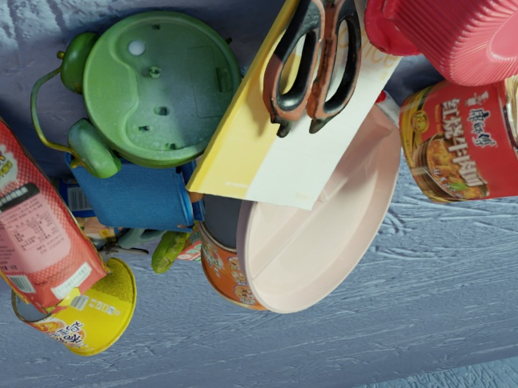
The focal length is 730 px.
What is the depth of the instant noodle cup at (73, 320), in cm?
95.9
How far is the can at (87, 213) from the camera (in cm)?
80.9
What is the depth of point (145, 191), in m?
0.619
